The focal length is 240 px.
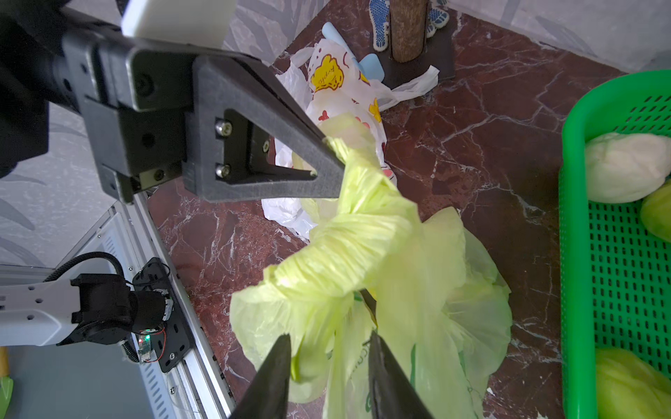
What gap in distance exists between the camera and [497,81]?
1.222 feet

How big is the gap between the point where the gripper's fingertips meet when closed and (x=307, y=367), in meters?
0.013

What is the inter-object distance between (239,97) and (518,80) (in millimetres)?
444

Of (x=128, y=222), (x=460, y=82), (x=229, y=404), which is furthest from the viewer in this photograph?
(x=128, y=222)

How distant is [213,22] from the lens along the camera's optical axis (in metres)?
0.117

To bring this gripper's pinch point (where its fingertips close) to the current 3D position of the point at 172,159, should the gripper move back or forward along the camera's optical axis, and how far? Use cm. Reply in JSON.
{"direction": "forward", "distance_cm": 2.2}

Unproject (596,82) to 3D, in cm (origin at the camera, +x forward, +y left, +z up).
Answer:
(32.8, -37.4, 16.6)

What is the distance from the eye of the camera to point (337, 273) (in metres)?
0.095

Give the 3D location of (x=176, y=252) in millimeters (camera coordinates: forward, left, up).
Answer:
(483, 311, -79)

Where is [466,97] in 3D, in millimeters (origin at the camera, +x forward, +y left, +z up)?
(381, -225, 171)

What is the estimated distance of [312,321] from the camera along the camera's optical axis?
97 millimetres

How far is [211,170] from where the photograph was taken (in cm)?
12.1

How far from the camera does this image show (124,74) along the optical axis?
0.266 ft

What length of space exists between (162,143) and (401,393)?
5.11 inches

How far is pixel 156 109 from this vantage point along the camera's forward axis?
9.3 centimetres

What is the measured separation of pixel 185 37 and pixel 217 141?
0.047 meters

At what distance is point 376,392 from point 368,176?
7.5 cm

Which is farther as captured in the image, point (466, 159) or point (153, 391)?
point (153, 391)

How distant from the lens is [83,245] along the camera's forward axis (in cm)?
57.9

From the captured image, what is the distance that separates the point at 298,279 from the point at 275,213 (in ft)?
0.961

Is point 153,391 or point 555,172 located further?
point 153,391

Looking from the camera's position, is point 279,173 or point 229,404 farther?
point 229,404

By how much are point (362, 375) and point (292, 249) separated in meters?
0.296

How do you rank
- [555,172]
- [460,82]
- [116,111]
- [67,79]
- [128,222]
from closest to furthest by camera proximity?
[116,111], [67,79], [555,172], [460,82], [128,222]

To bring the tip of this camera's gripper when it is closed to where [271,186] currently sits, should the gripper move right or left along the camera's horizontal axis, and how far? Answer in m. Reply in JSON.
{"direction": "left", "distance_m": 0.031}

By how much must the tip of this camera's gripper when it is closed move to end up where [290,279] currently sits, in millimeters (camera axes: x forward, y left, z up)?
(1, 16, 25)

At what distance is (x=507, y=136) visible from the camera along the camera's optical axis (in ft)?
1.132
